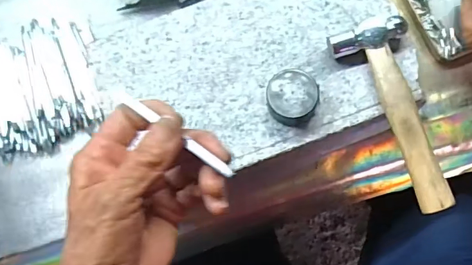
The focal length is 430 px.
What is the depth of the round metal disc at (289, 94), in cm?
32.3
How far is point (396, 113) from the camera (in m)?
0.312
